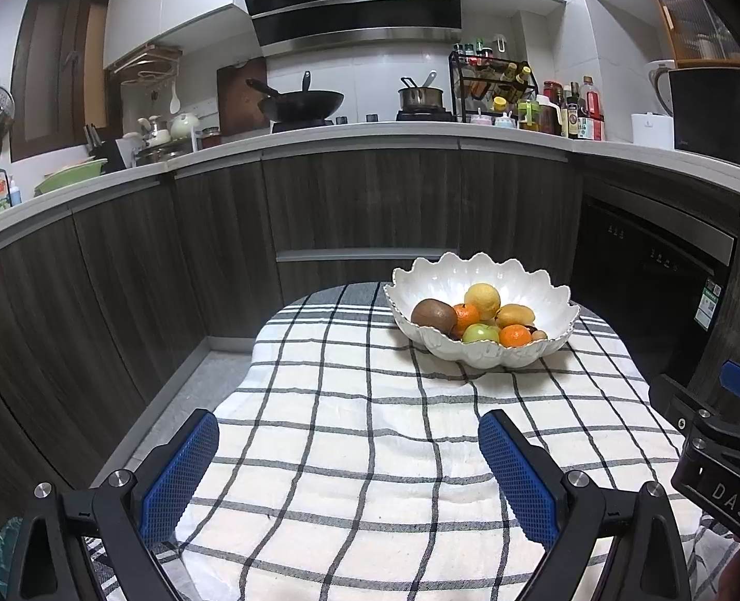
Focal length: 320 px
Which is closer to the camera if you compare the spot at pixel [546, 86] and the spot at pixel [396, 58]?
=> spot at pixel [546, 86]
Estimate the real-world distance between the spot at pixel [546, 86] and the spot at pixel [375, 131]. In millimeters, please. Just the number.
=> 867
The spot at pixel [237, 323] or the spot at pixel [470, 218]: which one is farther away from the camera?
=> spot at pixel [237, 323]
